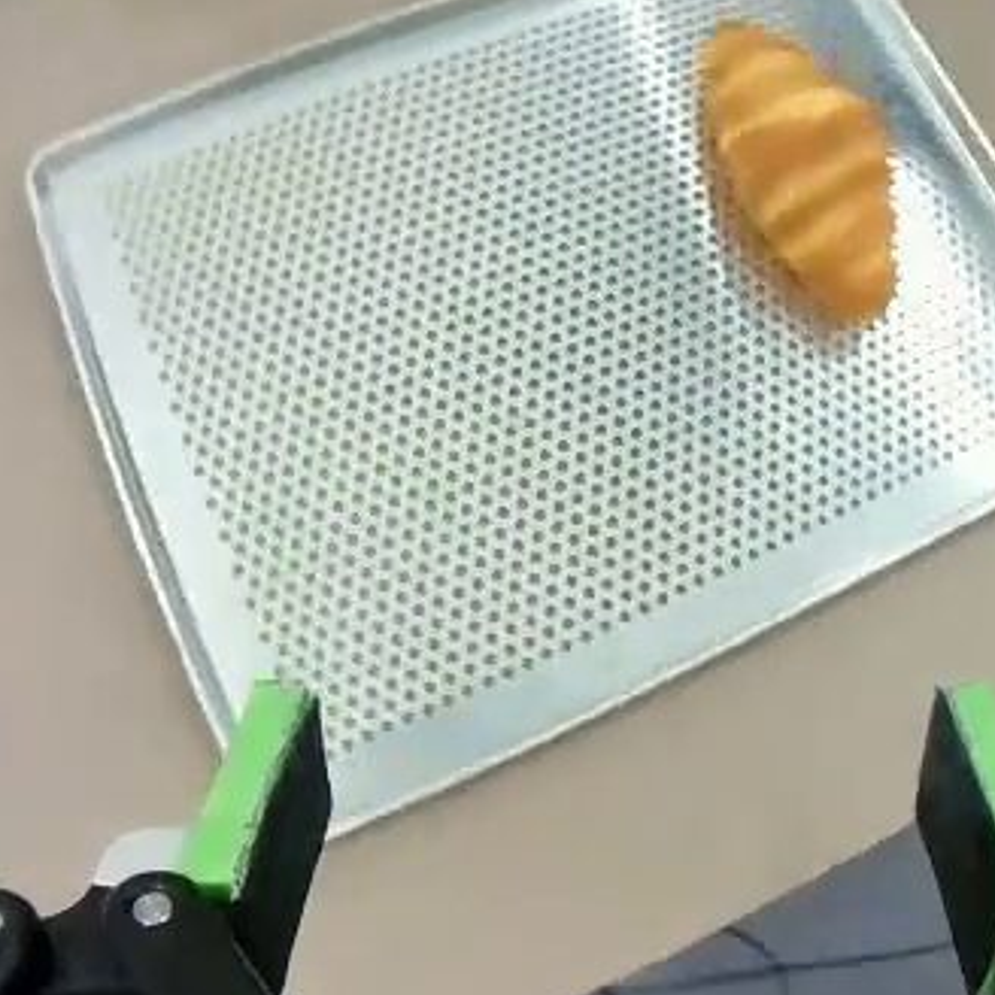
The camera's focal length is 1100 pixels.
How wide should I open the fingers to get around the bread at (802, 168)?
~7.1 cm

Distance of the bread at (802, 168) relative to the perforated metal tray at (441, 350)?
~16.1 cm

